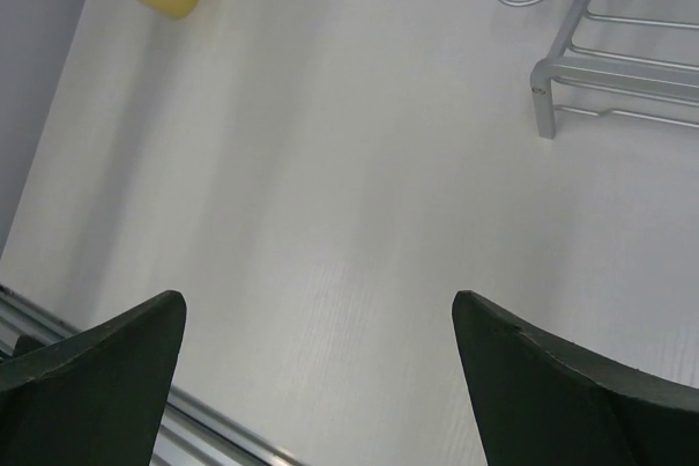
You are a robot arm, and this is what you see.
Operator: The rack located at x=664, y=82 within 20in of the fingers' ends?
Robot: Yep.
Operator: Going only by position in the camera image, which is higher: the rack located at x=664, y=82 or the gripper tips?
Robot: The rack located at x=664, y=82.
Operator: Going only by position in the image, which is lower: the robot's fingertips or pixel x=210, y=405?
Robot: Pixel x=210, y=405.
